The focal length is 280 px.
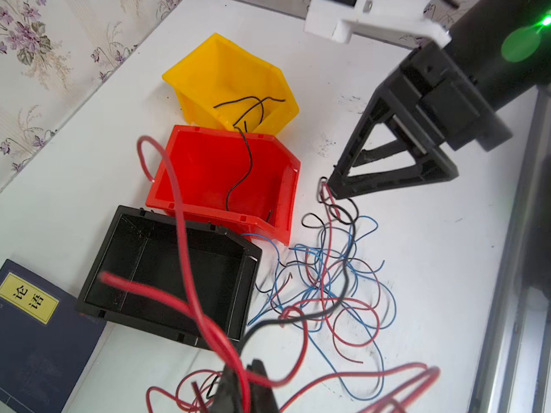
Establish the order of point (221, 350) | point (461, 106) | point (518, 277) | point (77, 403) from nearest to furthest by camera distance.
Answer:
point (221, 350)
point (461, 106)
point (77, 403)
point (518, 277)

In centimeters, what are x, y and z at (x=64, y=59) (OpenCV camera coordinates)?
(-36.8, -24.1, 46.3)

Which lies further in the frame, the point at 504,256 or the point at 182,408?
the point at 504,256

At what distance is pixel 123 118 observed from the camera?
486mm

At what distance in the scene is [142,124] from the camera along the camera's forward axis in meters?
0.480

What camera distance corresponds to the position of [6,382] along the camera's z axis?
30.2 cm

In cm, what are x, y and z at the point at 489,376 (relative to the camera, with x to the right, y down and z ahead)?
(23.3, 17.5, 33.4)

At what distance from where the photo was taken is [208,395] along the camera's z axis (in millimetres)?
310

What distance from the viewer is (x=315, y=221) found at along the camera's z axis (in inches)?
16.06

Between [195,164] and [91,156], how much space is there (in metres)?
0.187

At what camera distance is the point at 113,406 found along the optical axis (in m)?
0.304

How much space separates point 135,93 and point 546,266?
66.1 cm

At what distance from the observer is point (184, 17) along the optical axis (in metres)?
0.605

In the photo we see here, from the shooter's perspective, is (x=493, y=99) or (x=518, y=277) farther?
(x=518, y=277)

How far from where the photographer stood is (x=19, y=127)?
431mm

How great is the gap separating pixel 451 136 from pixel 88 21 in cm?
59.7

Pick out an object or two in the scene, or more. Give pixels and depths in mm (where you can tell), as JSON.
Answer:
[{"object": "yellow bin", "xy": [227, 82], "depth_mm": 505}, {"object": "dark blue book", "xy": [23, 339], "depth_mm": 321}, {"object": "black cable", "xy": [248, 156]}, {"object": "black bin", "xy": [166, 278], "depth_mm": 365}]

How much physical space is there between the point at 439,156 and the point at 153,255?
0.344m
